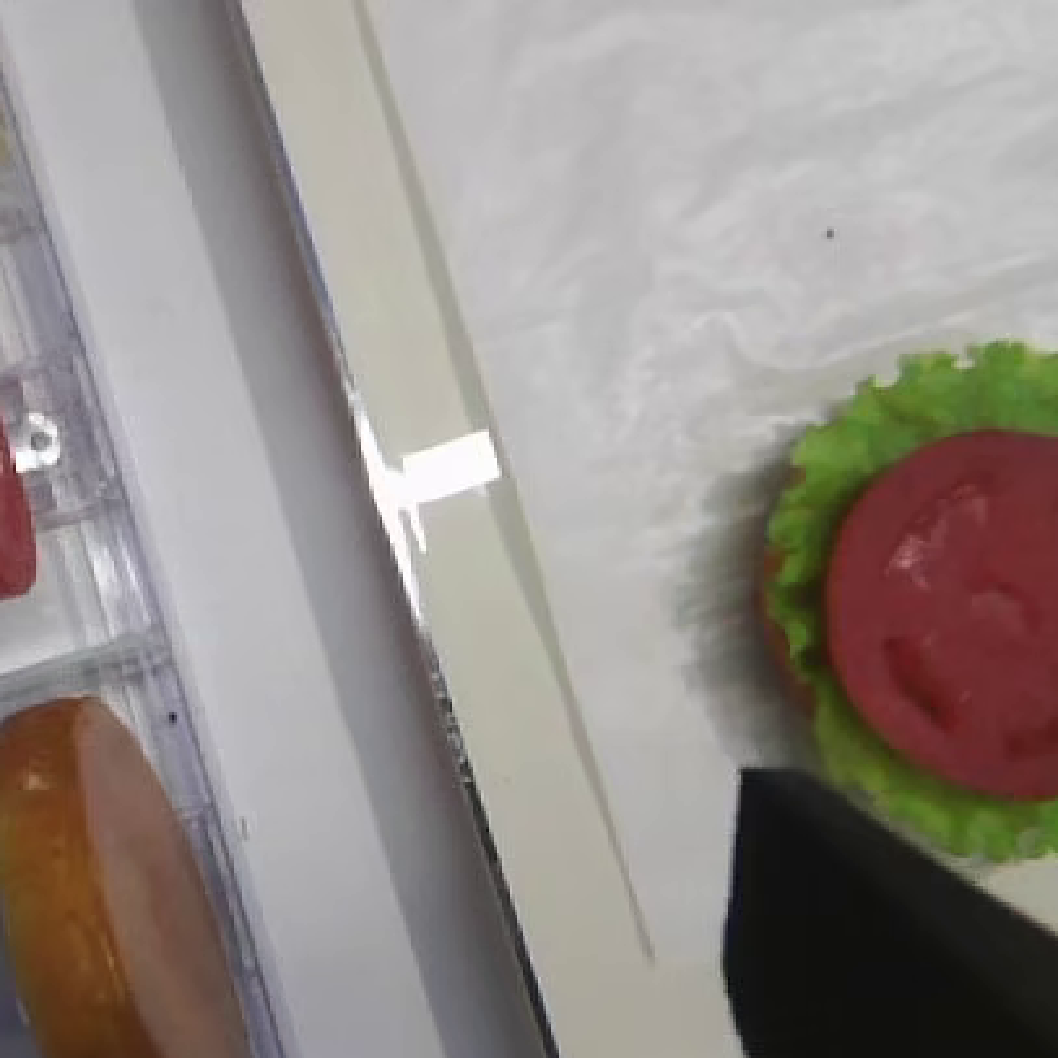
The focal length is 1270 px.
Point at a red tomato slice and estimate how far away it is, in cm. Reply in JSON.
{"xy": [1004, 573], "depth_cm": 28.2}
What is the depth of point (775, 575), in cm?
28.8
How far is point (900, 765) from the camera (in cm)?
28.4
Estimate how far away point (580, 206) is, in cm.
31.5
